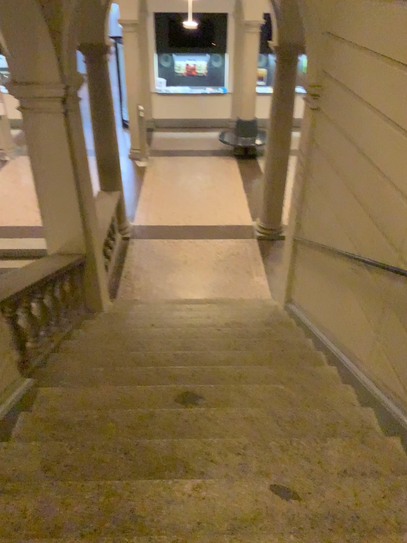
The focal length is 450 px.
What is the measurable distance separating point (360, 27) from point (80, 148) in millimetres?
2760

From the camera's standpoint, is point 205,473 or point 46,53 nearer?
point 205,473

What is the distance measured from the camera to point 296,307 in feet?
16.1

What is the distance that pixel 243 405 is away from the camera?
2924mm

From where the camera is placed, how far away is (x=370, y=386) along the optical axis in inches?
112

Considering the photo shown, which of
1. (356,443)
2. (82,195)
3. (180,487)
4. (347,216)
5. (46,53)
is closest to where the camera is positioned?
(180,487)

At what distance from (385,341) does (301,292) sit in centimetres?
209

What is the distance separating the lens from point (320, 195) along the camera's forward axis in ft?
13.2

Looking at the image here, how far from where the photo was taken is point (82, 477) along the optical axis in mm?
2178

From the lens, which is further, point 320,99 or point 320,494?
point 320,99

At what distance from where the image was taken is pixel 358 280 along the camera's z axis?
312 centimetres

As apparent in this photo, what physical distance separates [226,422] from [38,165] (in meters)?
3.09

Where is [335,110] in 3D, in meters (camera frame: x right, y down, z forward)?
(1.05, -1.23, 3.58)

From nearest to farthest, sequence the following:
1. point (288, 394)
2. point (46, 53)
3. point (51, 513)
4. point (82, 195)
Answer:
point (51, 513)
point (288, 394)
point (46, 53)
point (82, 195)

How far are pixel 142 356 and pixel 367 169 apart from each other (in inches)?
91.4

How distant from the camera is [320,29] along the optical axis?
3955 mm

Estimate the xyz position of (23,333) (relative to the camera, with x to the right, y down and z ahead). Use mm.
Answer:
(-1322, 496, 3326)

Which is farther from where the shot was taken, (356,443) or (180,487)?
(356,443)

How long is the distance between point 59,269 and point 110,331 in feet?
3.00

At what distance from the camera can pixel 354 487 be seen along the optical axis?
2.11 meters

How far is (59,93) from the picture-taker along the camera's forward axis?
402 cm

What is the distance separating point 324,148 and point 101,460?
2990mm

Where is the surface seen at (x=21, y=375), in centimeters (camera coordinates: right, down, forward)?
(-117, 71, 292)
